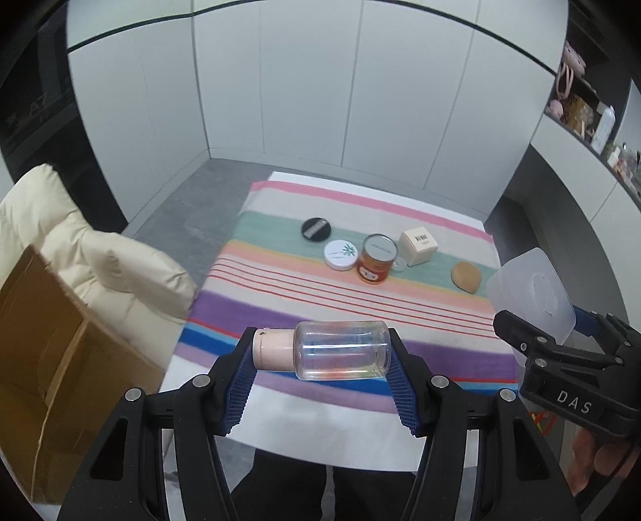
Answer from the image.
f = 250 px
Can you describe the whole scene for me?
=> A black gripper holds a clear bottle with a pale pink cap above a white table covered by a colourful striped cloth. Several small items, including round lids, a small tin or jar and a white cube, sit on the cloth. White cabinets line the back of the room, with a cream padded seat and an open cardboard box on the left.
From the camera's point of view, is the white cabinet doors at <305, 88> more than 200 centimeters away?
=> No
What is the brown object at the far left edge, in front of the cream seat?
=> An open cardboard box
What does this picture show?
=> A black gripper is holding a clear, pink-capped bottle over a table with a striped cloth and a few small objects on it.
